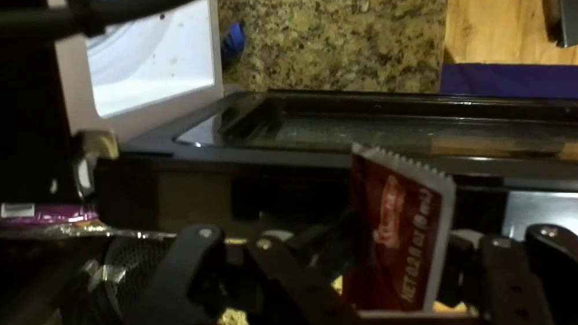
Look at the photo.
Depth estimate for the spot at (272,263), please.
Maybe 11.1 cm.
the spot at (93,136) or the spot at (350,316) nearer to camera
The spot at (350,316) is the nearer one.
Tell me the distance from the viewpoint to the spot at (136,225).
Looks like 17.7 cm.
